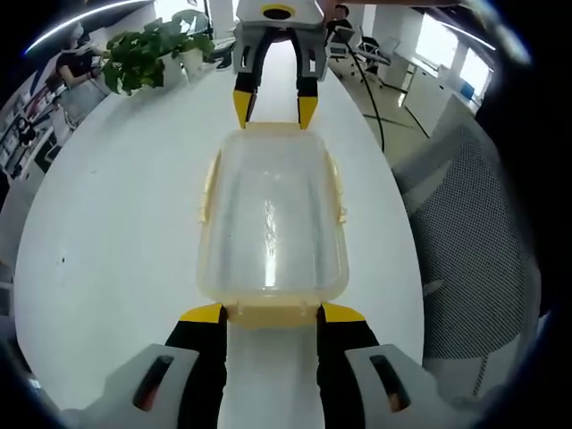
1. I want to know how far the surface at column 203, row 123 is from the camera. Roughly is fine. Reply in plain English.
It's about 32cm away.
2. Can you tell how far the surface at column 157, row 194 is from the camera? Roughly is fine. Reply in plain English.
24cm from the camera.
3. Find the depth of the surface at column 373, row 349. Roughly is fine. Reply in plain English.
I'd say 6cm.
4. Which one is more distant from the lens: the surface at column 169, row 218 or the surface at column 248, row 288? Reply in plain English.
The surface at column 169, row 218 is further.
